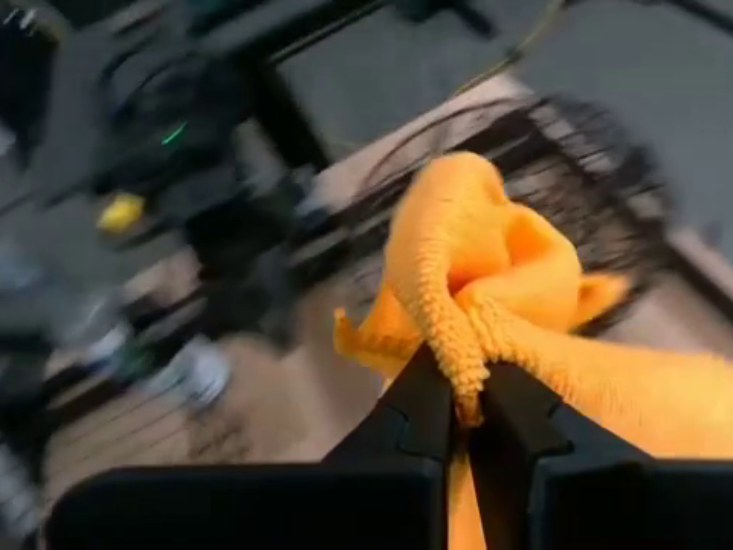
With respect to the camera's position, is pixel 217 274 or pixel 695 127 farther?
pixel 695 127

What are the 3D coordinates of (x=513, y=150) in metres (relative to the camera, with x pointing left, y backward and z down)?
(-0.183, -0.602, -0.154)

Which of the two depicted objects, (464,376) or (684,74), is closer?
(464,376)

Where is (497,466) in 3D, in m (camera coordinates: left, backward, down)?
(-0.020, -0.073, 0.029)

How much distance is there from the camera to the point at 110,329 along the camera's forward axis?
458 mm

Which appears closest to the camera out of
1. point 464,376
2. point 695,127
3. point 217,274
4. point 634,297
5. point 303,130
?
point 464,376

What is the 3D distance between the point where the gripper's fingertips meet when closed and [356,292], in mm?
486

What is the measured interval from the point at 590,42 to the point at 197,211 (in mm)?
2101

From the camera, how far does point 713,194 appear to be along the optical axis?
56.24 inches

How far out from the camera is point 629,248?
19.36 inches

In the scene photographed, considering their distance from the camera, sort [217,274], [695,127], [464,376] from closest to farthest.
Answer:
[464,376] → [217,274] → [695,127]

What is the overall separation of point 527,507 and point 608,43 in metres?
2.298

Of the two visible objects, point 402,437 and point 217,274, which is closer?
point 402,437

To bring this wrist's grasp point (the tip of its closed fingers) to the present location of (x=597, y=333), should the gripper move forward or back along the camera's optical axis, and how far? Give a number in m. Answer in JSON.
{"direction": "forward", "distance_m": 0.356}

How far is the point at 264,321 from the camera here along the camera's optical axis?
358 mm

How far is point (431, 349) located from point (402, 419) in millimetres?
27

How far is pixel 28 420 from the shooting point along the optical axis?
0.621 metres

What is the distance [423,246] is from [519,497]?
0.058 metres

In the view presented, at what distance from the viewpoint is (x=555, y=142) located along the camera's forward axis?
0.583 meters

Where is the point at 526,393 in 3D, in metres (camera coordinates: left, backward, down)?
(-0.025, -0.075, 0.018)

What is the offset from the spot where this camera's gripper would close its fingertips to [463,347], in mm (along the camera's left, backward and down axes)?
(2, 18, -6)

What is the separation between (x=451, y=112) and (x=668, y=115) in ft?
4.518

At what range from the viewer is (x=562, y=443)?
0.060 m

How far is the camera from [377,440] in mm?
63

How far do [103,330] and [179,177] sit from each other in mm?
170

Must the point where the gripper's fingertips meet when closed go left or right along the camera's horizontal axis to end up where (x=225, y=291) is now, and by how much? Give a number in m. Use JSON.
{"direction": "left", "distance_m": 0.122}

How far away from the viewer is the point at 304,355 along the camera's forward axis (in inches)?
22.47
